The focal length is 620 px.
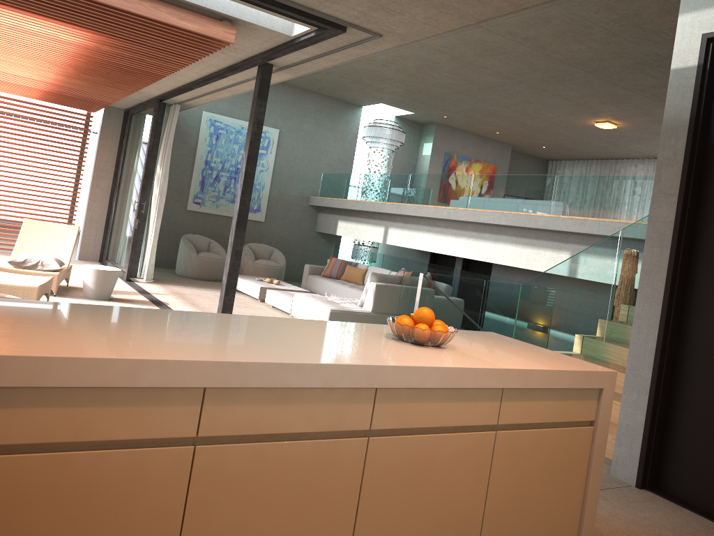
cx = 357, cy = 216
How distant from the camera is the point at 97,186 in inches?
460

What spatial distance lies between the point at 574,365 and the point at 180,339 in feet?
5.73

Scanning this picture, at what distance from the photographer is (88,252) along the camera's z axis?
11.7 m

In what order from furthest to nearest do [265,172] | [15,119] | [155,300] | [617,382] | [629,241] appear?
[265,172] → [15,119] → [155,300] → [629,241] → [617,382]

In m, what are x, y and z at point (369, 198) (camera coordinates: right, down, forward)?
(0.24, -0.35, 12.32)

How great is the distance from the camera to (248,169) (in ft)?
21.3

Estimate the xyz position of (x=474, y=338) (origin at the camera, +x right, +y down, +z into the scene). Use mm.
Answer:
(595, 617, 3120)

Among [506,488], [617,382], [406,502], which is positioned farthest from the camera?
[617,382]

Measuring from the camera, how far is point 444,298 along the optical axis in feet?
25.4

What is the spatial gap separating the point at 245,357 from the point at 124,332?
0.41 meters

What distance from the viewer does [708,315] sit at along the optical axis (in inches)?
153

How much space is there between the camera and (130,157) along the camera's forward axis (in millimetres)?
10880

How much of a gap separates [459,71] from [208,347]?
924cm

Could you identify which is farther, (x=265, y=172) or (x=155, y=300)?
(x=265, y=172)

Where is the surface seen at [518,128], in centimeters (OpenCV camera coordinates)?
(375, -203, 1432)

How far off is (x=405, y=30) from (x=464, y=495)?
3512 mm

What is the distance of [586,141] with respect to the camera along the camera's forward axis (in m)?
14.5

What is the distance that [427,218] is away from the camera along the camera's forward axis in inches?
425

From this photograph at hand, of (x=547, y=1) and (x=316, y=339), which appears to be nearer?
(x=316, y=339)

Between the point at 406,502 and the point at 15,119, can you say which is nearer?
the point at 406,502

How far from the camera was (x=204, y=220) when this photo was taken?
12817mm

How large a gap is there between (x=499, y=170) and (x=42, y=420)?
15612 mm

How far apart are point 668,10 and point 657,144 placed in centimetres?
749
